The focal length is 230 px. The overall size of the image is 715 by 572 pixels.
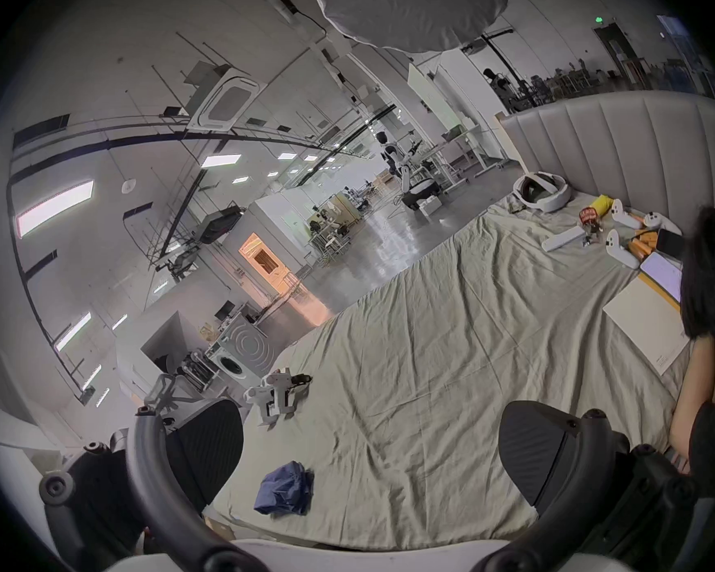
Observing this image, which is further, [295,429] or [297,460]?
[295,429]

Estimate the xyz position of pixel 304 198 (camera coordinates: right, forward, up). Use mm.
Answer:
(-1815, 7473, 2969)

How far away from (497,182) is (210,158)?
4768mm

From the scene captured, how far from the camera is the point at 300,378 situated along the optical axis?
3.171 feet

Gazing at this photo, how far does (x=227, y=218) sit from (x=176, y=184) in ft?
6.502

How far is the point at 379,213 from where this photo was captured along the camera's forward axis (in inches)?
247.13

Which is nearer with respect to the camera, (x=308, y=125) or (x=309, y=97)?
(x=309, y=97)

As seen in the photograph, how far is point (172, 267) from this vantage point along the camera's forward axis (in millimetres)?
5817

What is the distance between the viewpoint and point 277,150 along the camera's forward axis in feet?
20.751

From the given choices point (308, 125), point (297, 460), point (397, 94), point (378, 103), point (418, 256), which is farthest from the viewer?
point (308, 125)

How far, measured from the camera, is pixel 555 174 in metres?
0.644

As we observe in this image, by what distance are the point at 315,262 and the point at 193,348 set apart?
4694mm

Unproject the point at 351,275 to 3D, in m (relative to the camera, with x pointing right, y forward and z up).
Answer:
(-0.098, 3.819, 0.165)

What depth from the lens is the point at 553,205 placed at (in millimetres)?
606

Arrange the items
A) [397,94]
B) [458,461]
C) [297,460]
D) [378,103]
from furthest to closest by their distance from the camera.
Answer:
[378,103], [397,94], [297,460], [458,461]

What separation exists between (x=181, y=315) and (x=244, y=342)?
16.332 ft

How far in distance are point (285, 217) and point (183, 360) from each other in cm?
552.1

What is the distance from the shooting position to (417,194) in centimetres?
372.4

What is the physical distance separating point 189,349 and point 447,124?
330.99 inches

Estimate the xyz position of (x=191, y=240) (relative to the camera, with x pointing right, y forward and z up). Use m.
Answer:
(-5.361, 6.245, 1.495)

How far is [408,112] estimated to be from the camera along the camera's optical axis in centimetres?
448.7

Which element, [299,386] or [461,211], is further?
[461,211]

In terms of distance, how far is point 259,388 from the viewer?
955 mm
